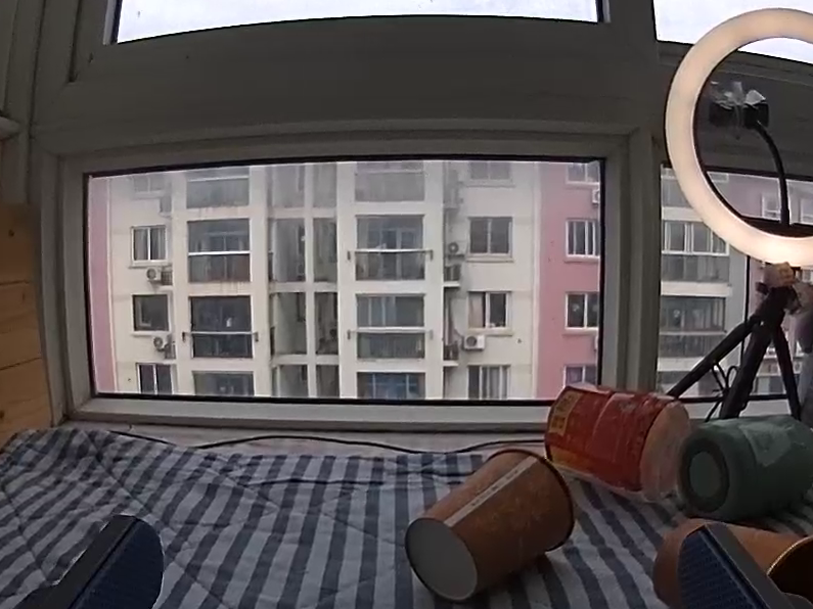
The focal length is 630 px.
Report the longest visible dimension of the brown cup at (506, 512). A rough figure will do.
10 centimeters

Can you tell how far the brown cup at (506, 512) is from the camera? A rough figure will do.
34 centimeters

